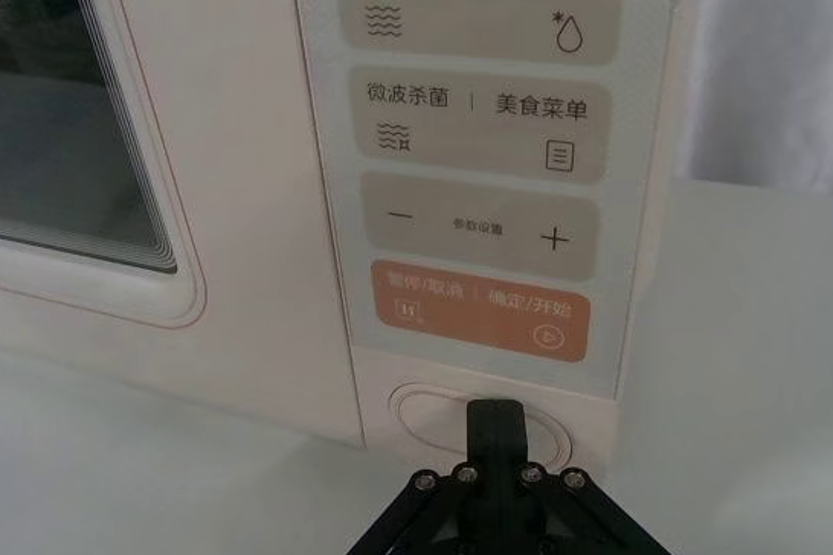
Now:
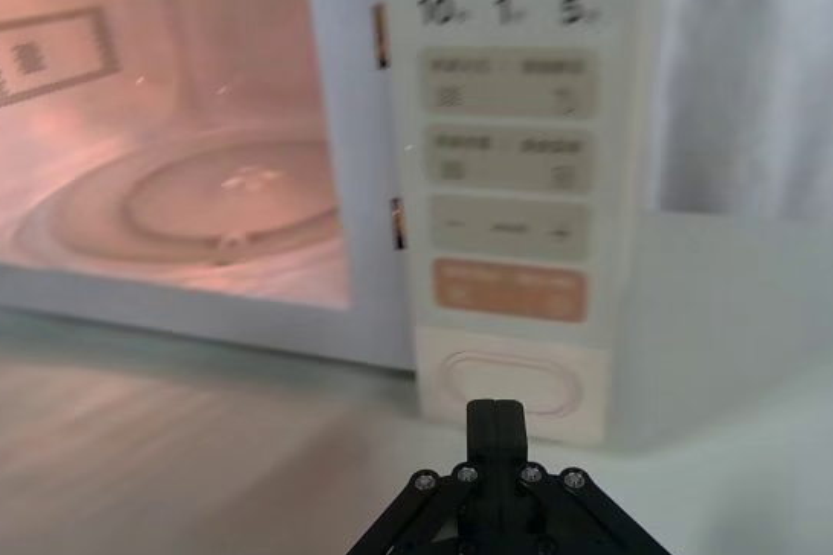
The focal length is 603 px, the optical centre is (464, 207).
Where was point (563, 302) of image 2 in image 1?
[557, 333]
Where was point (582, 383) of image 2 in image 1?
[578, 436]
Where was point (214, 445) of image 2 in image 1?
[110, 471]
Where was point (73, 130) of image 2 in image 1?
hidden
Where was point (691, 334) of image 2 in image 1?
[727, 346]
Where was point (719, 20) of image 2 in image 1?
out of view
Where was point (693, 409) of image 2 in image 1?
[726, 453]
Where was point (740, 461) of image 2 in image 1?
[788, 535]
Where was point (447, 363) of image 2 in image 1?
[398, 394]
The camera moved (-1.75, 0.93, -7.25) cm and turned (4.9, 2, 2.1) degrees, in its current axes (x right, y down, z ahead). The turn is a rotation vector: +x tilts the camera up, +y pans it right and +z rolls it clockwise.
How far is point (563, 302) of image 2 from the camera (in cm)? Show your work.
In image 1: (557, 333)
Lens distortion: small
With the camera's turn undone = (557, 333) rotated by (-4.9, -2, -2.1) degrees = (543, 384)
Disparity in y = 384 - 302 = 82 px
Pixels from centre = 384 - 207 = 177 px
Depth = (focal length * move down - pixels from centre * move ahead) / disparity = (603 * 0.93 - 177 * (-7.25)) / 82 = (560.79 - (-1283.25)) / 82 = 1844.04 / 82 = 22.5 cm
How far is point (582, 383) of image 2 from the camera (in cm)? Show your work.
In image 1: (578, 436)
Lens distortion: small
With the camera's turn undone = (578, 436) rotated by (-4.9, -2, -2.1) degrees = (570, 491)
Disparity in y = 491 - 383 = 108 px
Pixels from centre = 491 - 207 = 284 px
Depth = (focal length * move down - pixels from centre * move ahead) / disparity = (603 * 0.93 - 284 * (-7.25)) / 108 = (560.79 - (-2059)) / 108 = 2619.79 / 108 = 24.3 cm
